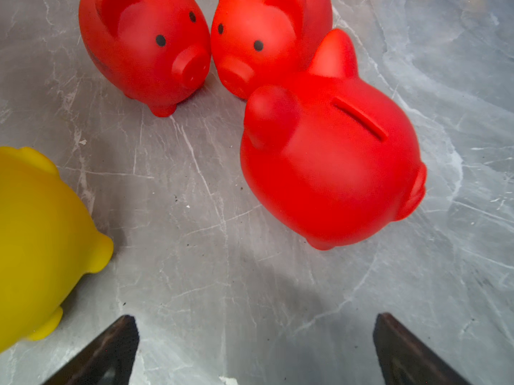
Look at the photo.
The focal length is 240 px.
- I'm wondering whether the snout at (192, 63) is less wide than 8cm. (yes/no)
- yes
